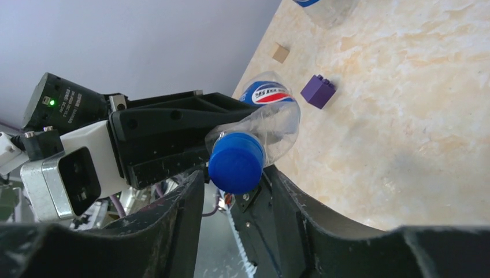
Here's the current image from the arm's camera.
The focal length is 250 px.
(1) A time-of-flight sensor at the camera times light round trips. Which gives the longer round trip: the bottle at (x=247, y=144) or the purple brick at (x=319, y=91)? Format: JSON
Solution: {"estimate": "the purple brick"}
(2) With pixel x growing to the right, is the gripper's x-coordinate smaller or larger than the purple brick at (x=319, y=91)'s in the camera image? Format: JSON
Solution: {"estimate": "smaller"}
